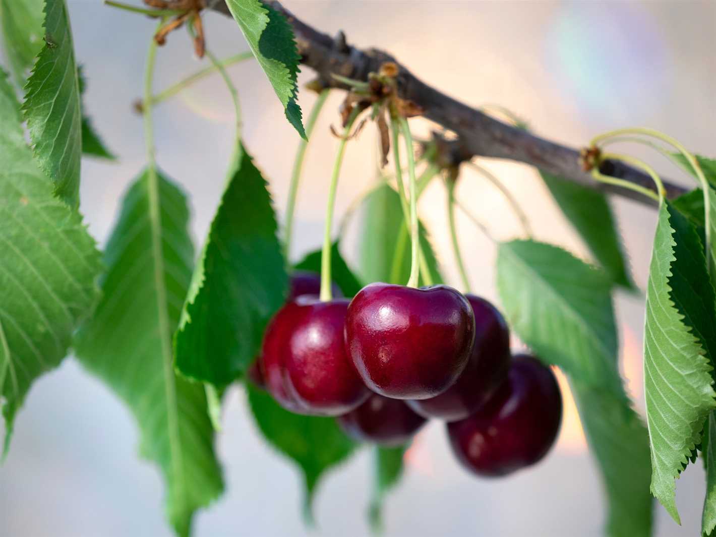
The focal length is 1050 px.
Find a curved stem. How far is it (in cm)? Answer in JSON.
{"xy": [330, 211], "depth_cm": 22.1}
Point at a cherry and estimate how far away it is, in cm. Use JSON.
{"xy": [409, 338], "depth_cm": 18.4}
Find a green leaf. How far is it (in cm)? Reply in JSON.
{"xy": [232, 284], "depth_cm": 22.9}
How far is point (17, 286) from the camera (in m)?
0.218
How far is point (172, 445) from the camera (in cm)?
27.0
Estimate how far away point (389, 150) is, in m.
0.217
